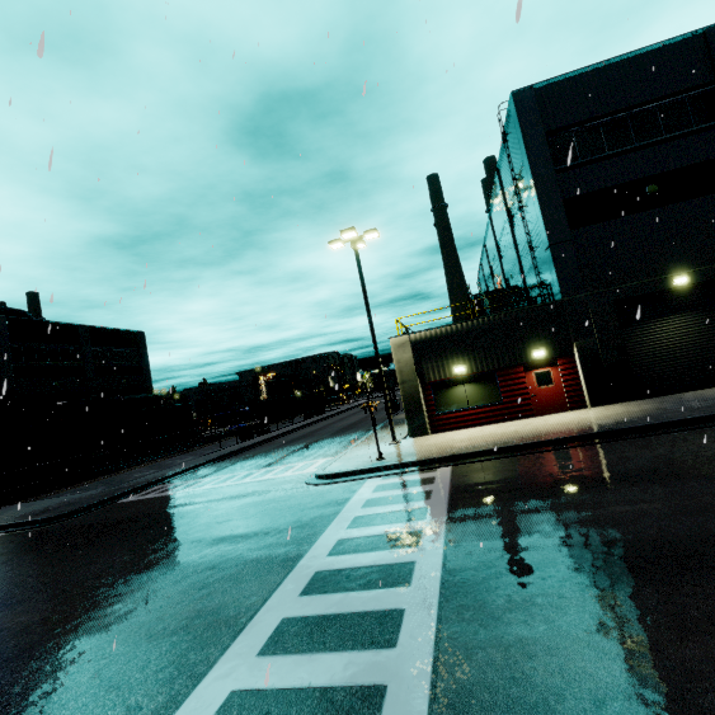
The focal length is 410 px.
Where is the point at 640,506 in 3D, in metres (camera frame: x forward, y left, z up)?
(7.40, -5.21, -2.73)

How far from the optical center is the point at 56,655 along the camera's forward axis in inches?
256

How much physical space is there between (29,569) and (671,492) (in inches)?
626

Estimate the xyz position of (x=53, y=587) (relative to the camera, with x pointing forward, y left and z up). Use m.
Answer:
(9.71, 7.01, -5.32)

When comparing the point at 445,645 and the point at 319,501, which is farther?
the point at 319,501

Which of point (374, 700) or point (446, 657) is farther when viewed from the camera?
point (446, 657)

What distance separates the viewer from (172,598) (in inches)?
303

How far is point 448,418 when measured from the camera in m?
19.2

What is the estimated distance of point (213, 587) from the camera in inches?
308

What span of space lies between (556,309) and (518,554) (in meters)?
14.2

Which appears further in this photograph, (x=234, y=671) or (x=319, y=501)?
(x=319, y=501)

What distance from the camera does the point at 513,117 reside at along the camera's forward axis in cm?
1912

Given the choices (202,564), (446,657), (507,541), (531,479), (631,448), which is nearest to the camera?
(446,657)

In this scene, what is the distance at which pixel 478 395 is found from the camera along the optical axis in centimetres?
1897

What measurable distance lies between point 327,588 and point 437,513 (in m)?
3.36

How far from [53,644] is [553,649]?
25.2ft

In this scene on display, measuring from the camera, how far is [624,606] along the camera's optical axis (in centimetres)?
480

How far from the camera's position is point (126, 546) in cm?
1186

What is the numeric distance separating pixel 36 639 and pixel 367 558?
5825 millimetres

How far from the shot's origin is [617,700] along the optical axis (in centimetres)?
360

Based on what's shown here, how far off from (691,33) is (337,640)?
25.5 meters

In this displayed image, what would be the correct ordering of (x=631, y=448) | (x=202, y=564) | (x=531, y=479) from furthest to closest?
1. (x=631, y=448)
2. (x=531, y=479)
3. (x=202, y=564)

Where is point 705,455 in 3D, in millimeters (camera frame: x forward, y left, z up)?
(9357, -8144, -2290)
